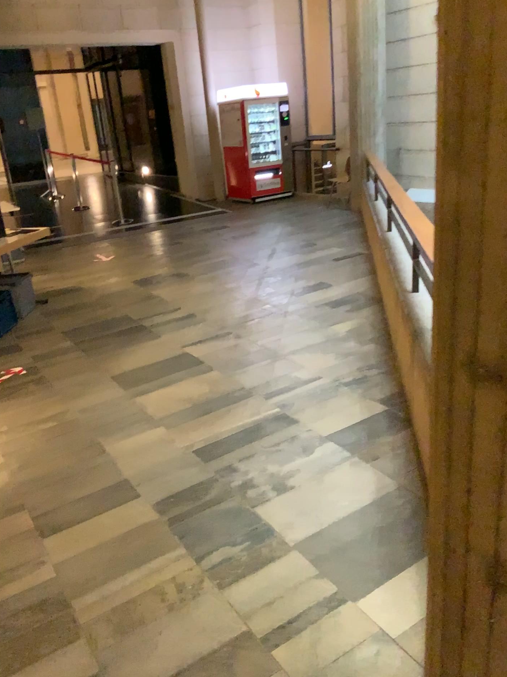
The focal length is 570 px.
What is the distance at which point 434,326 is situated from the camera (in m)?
1.11

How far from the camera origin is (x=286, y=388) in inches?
137

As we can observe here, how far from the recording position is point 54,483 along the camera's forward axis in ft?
9.03

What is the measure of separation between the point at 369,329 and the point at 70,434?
88.0 inches

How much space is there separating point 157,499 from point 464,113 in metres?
2.13

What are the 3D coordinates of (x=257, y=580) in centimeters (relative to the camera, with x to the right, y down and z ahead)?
(1, 87, 207)

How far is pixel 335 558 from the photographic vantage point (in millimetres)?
2125

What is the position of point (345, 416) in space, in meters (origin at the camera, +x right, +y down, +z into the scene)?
(0.50, 0.42, 3.11)

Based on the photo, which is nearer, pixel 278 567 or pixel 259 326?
pixel 278 567

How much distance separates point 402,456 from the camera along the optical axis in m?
2.70

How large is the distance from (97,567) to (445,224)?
6.10 feet

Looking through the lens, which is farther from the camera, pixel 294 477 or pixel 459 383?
pixel 294 477

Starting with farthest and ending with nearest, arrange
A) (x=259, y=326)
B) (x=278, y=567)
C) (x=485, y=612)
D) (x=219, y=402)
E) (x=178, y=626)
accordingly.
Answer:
(x=259, y=326), (x=219, y=402), (x=278, y=567), (x=178, y=626), (x=485, y=612)

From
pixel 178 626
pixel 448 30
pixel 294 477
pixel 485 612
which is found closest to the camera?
pixel 448 30

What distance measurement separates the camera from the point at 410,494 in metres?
2.44

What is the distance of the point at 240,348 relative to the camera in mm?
4126

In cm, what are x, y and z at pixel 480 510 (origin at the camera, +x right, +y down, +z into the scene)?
(43, 33, 110)

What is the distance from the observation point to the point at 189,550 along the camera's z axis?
7.37 ft

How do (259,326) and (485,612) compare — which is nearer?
(485,612)

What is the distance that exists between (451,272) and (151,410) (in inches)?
102

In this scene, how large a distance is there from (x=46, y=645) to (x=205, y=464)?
108cm

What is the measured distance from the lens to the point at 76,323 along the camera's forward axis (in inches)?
195

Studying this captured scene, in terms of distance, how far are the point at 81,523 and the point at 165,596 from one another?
602mm
